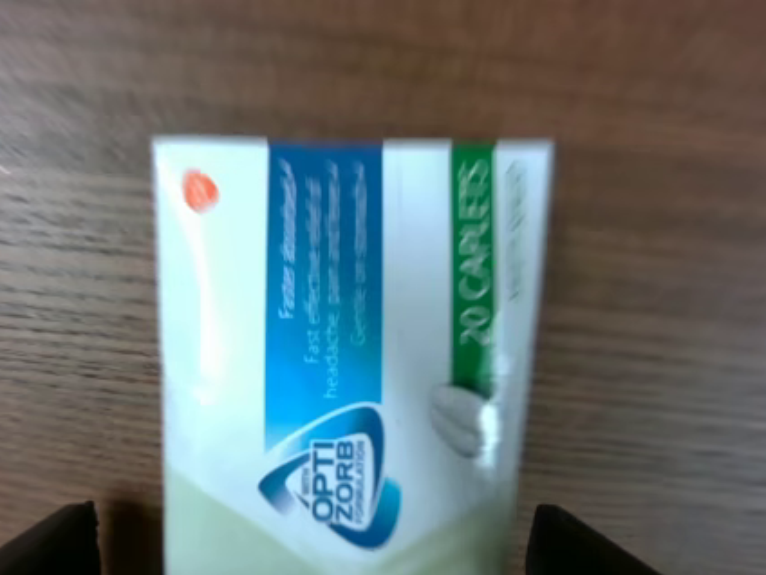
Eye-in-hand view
Query: How far ahead of your fingertips is the white Panadol box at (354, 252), counting only the way the gripper faces?
Result: 0.5 cm
Query: Looking at the image, how far left or right of the fingertips is the white Panadol box?
Result: right: 0.6 cm
Query: If I want the jaws centered on the white Panadol box vertically in the wrist view, how far up or down do I go?
Result: up: 4.6 cm
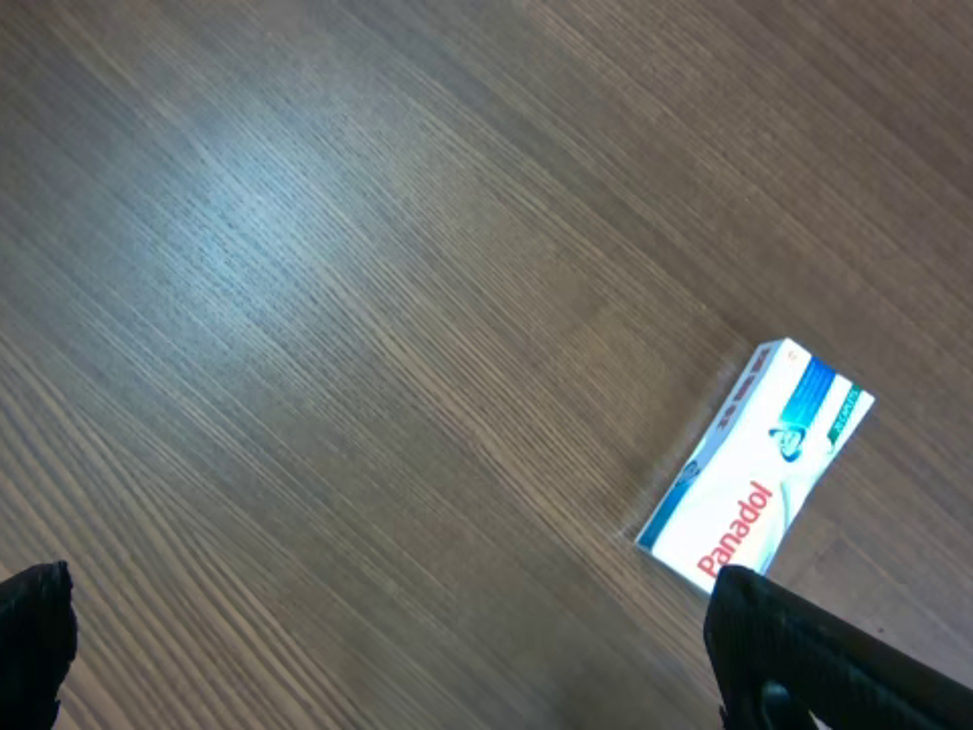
Query: How far ahead of your fingertips is the white Panadol box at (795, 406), counting only the way the gripper faces?
Result: 19.1 cm
Query: Looking at the image, how far left or right of the fingertips is the white Panadol box?
Result: right: 18.5 cm
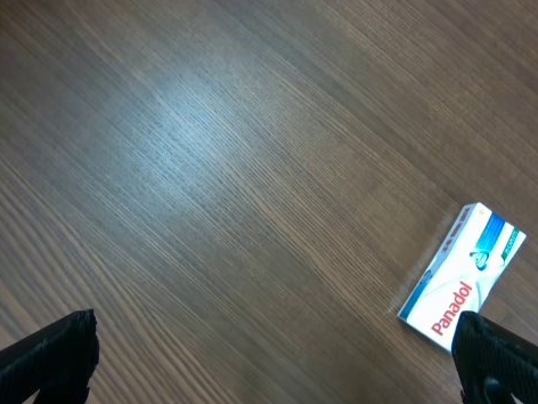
Query: How far ahead of your fingertips is the white Panadol box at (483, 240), counting only the way the gripper faces?
Result: 19.2 cm
Query: Looking at the image, how far left or right of the fingertips is the white Panadol box?
Result: right: 17.4 cm
